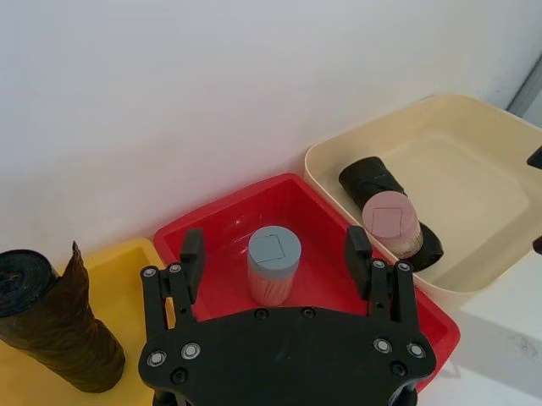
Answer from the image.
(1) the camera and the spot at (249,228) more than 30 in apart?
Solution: No.
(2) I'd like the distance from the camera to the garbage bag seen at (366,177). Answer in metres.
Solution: Depth: 0.453 m.
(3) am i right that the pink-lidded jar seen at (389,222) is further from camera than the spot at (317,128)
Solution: No.
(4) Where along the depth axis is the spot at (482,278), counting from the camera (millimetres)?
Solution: 365 mm.
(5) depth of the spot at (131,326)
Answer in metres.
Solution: That's 0.339 m.
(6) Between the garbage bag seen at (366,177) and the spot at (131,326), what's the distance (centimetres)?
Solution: Looks like 33.6 cm.
